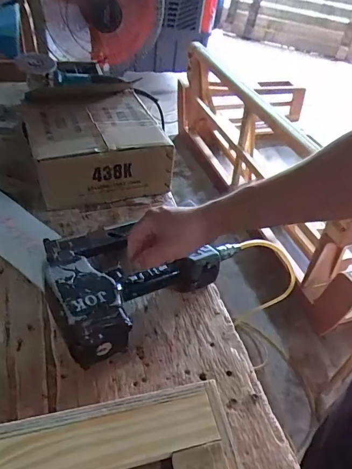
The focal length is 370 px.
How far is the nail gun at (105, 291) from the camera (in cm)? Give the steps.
Edges: (44, 251), (236, 251)
True size ≈ 27.5 cm
Size in the image = 236 − 44 = 192 px
Distance from the camera = focal length × true size ÷ size in the image = 370 × 27.5 ÷ 192 = 53.0 cm
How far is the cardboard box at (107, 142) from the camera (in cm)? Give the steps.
Edges: (29, 147), (174, 147)
True size ≈ 28.2 cm
Size in the image = 174 − 29 = 145 px
Distance from the camera = focal length × true size ÷ size in the image = 370 × 28.2 ÷ 145 = 72.0 cm
